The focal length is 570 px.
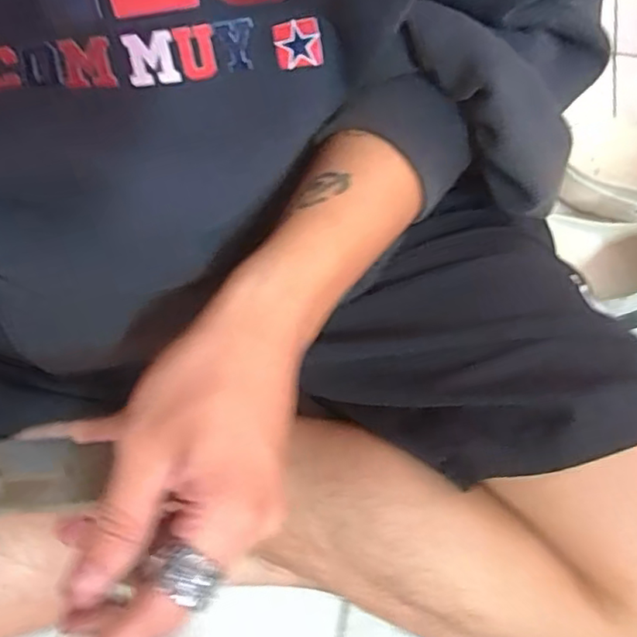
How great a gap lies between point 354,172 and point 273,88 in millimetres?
53

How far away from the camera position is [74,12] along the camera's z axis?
26.1 centimetres

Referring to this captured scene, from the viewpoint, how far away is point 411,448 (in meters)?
0.312

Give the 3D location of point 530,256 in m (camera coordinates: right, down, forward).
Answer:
(0.130, -0.036, 0.352)

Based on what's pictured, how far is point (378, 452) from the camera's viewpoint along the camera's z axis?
1.018 feet

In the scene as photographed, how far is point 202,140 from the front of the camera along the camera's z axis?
0.266 meters

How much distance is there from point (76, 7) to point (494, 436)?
277 millimetres

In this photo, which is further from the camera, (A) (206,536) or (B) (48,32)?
(B) (48,32)

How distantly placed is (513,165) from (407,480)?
16.7cm

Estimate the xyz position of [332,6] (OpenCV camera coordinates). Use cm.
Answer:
(0.6, -13.0, 25.6)

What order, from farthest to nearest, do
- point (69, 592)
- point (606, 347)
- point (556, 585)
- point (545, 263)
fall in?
point (545, 263) → point (606, 347) → point (556, 585) → point (69, 592)

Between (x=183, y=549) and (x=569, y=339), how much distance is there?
22.5 cm

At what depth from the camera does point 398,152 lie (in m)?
0.279

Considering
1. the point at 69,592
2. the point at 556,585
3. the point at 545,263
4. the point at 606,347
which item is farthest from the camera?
the point at 545,263

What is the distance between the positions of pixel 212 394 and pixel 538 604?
7.18 inches

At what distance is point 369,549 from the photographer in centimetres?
29.5

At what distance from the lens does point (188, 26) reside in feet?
0.887

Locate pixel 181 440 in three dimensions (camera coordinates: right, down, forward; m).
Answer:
(-0.051, 0.047, 0.214)

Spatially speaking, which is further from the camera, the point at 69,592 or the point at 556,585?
the point at 556,585

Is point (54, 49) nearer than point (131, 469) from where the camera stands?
No

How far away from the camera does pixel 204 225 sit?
267mm

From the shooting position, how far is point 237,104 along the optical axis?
0.891ft

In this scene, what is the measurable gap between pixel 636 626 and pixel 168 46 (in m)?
0.333
